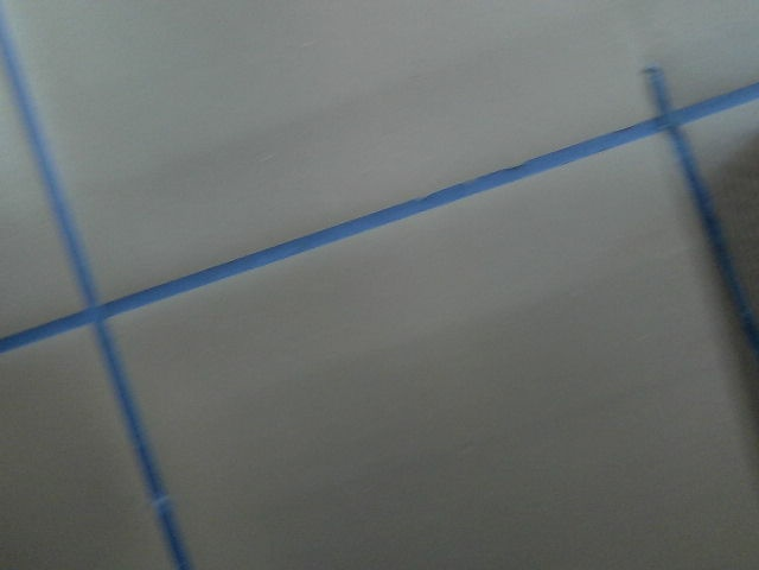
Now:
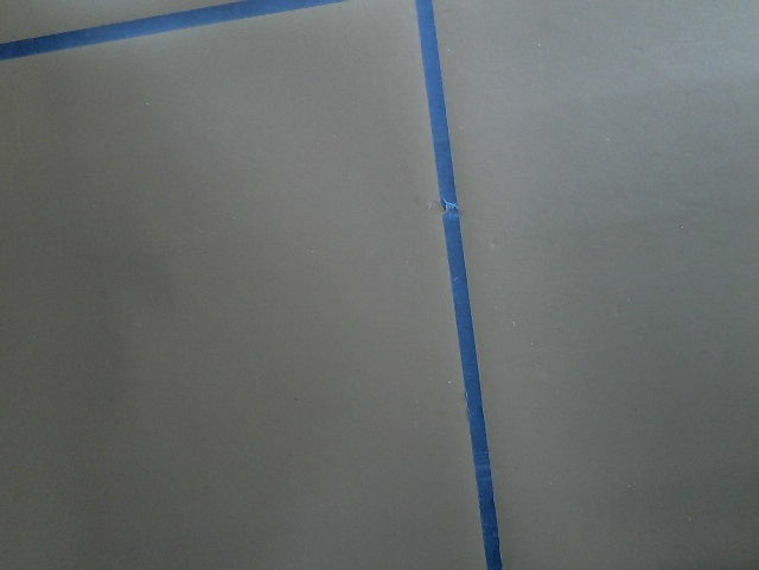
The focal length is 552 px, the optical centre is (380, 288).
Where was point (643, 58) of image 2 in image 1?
[296, 347]
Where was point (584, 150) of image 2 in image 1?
[261, 435]
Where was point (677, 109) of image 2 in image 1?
[336, 386]
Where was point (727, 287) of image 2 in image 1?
[418, 539]
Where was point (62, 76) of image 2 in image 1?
out of view
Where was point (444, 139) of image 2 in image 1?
[138, 445]
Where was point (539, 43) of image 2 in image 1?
[204, 349]
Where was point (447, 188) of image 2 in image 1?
[149, 488]
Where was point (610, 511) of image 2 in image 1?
out of view
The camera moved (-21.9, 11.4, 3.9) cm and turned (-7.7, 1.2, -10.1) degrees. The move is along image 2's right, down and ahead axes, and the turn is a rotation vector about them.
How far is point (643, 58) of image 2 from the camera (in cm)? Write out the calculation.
Same point in image 1: (296, 347)
Lens distortion: small
With the camera's turn undone = (296, 347) rotated by (7.7, -1.2, 10.1) degrees = (282, 256)
Disparity in x = 282 - 643 = -361 px
Pixels from centre = 282 - 380 = -98 px
Depth = (focal length * move right - pixels from centre * move ahead) / disparity = (552 * (-21.9) - (-98) * 3.9) / (-361) = (-12088.8 - (-382.2)) / (-361) = -11706.6 / (-361) = 32.4 cm
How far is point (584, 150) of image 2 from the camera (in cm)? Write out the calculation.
Same point in image 1: (261, 435)
Lens distortion: small
With the camera's turn undone = (261, 435) rotated by (7.7, -1.2, 10.1) degrees = (235, 335)
Disparity in x = 235 - 584 = -349 px
Pixels from centre = 235 - 380 = -145 px
Depth = (focal length * move right - pixels from centre * move ahead) / disparity = (552 * (-21.9) - (-145) * 3.9) / (-349) = (-12088.8 - (-565.5)) / (-349) = -11523.3 / (-349) = 33.0 cm
